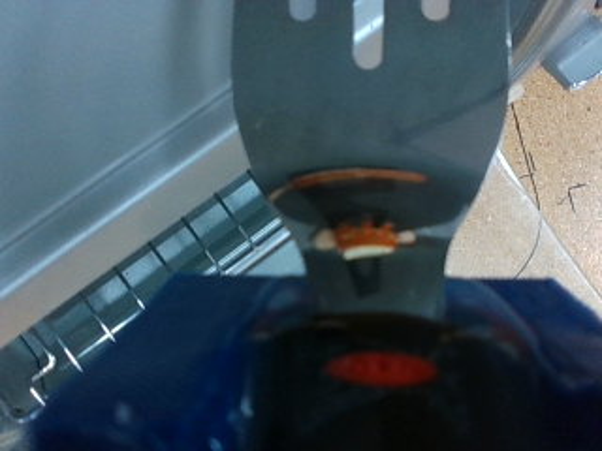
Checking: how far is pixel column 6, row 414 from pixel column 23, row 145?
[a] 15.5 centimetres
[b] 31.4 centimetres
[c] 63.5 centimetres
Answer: a
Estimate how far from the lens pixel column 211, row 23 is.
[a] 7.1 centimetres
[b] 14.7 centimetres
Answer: b
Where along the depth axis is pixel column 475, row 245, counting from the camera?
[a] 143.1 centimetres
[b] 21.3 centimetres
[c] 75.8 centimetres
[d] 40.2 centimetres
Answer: d
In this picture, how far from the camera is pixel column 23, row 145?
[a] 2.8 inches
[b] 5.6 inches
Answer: b
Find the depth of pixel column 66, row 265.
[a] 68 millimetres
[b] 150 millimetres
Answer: b
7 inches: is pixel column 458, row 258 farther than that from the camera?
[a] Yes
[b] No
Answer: a
